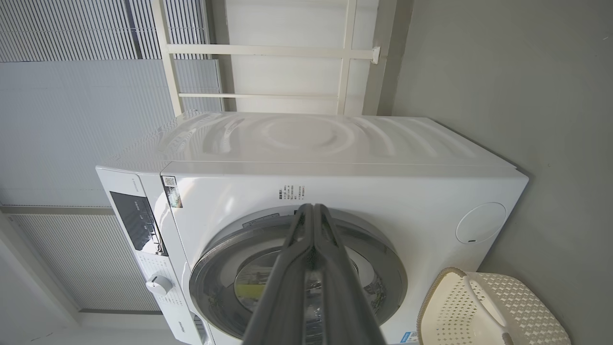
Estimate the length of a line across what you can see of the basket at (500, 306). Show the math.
Actual span ≈ 22.7 cm
Endpoints: (422, 306), (545, 306)
Apparent span = 545 − 422 = 123 px
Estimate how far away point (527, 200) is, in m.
0.417
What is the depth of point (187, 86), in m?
1.015
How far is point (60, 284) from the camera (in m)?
1.524
